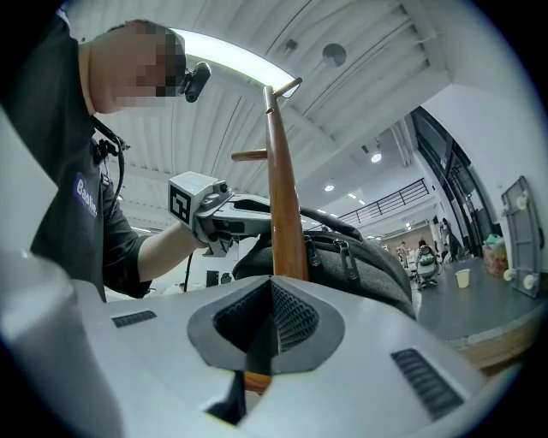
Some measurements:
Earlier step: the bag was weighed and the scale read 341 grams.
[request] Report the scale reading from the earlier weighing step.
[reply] 341 grams
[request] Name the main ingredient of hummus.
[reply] Chickpeas
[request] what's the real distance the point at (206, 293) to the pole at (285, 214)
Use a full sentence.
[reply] The actual distance between the point at (206, 293) and the pole at (285, 214) is close to 0.09 meters.
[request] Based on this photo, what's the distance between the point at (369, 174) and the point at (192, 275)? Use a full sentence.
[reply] From the point at (369, 174) to the point at (192, 275) it is 7.57 meters.
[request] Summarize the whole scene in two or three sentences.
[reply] A person in a dark shirt, with their face pixelated, stands at the left and holds a grey and black gripper device near a dark grey bag. A brown wooden stand with pegs rises in front of the bag, close to the camera's own gripper. Behind them is a large bright room with a white ceiling, a railing and other people in the distance.
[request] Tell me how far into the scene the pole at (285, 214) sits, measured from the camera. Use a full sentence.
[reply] The distance between the camera and the pole at (285, 214) comes out to 0.13 meters.
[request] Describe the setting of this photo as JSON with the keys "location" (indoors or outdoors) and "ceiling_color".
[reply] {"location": "indoors", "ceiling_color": "white"}
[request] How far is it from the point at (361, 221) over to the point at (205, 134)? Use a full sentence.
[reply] distance from the point at (361, 221) to the point at (205, 134) is roughly 6.30 meters
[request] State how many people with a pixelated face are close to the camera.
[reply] One
